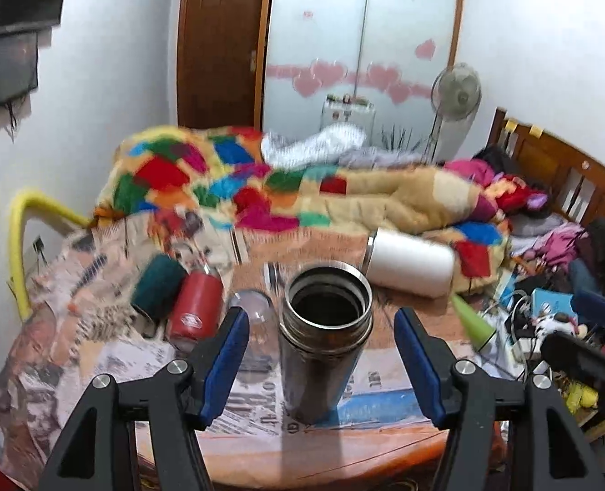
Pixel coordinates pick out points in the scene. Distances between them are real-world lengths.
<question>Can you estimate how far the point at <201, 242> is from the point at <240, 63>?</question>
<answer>95.5 inches</answer>
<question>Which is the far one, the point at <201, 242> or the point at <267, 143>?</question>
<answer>the point at <267, 143></answer>
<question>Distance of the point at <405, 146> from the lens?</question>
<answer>85.4 inches</answer>
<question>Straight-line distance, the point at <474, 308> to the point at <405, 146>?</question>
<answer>74.8 inches</answer>
